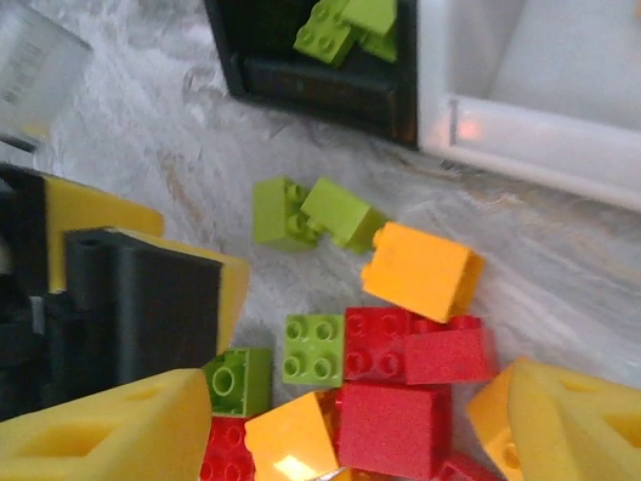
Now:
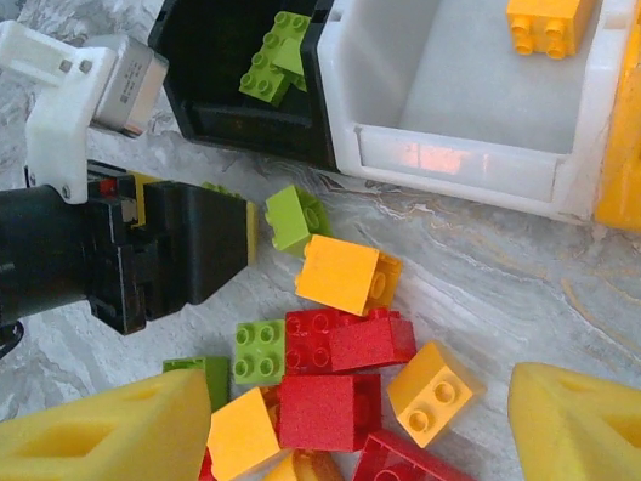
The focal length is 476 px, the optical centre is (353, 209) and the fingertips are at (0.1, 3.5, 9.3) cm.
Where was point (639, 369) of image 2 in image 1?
out of view
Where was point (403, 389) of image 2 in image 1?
[489, 410]
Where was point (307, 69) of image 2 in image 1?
[400, 23]
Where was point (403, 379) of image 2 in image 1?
[488, 398]
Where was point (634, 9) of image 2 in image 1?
out of view
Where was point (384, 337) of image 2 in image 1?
[471, 350]
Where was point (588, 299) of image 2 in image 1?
out of view
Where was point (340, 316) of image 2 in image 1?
[414, 320]
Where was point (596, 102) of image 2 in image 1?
out of view
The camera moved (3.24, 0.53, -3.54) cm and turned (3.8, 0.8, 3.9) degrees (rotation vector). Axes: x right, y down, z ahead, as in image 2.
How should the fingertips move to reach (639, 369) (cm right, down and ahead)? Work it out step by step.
Same point in image 1: out of view, so can't triangulate
Estimated depth ≈ 19.1 cm
Right of the camera = (x - centre x) · depth / focal length = (639 - 353) · 19.1 / 476 = 11.5 cm
Down from the camera = (y - centre y) · depth / focal length = (369 - 209) · 19.1 / 476 = 6.4 cm
Offset = (right, down, depth) - fingertips = (11.5, 6.4, 19.1) - (0.1, 3.5, 9.3) = (11.4, 2.9, 9.8) cm
Would the fingertips close on that exact spot? no
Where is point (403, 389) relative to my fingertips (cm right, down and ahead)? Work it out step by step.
Same point in image 1: (489, 410)
Lens distortion: small
Corrected for the turn = (489, 410) rotated by (-3.8, -0.8, -3.9) degrees = (501, 437)
Shift in x = 501 - 403 = 98 px
Pixels from centre = 501 - 353 = 148 px
Depth = (focal length · move right - pixels from centre · move ahead) / shift = (476 · 3.24 - 148 · (-3.54)) / 98 = (1542.24 - (-523.92)) / 98 = 2066.16 / 98 = 21.1 cm
Right of the camera = (x - centre x) · depth / focal length = (403 - 353) · 21.1 / 476 = 2.2 cm
Down from the camera = (y - centre y) · depth / focal length = (389 - 209) · 21.1 / 476 = 8.0 cm
Offset = (right, down, depth) - fingertips = (2.2, 8.0, 21.1) - (0.1, 3.5, 9.3) = (2.1, 4.5, 11.8) cm
Would the fingertips close on that exact spot? no
